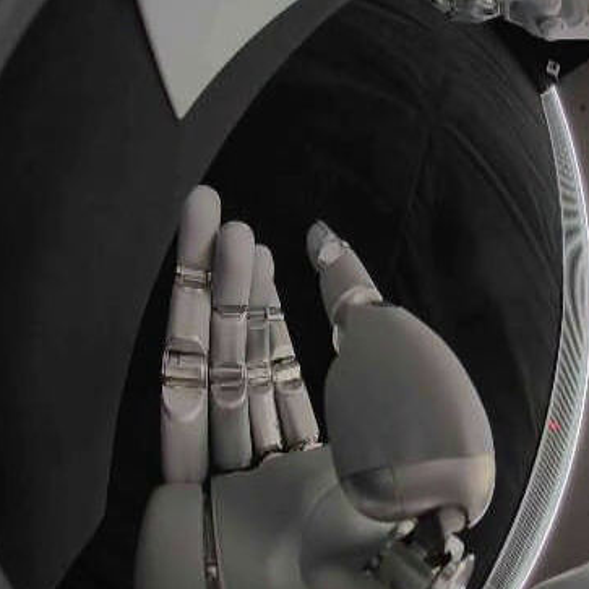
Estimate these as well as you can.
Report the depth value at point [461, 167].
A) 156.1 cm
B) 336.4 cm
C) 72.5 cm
C
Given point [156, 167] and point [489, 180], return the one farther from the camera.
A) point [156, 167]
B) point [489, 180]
B
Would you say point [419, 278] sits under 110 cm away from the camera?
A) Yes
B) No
A
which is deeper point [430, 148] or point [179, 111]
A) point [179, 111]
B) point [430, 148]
B
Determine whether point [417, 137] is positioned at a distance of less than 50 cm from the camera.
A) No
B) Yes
A
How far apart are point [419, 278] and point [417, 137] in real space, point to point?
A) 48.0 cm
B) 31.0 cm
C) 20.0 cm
A
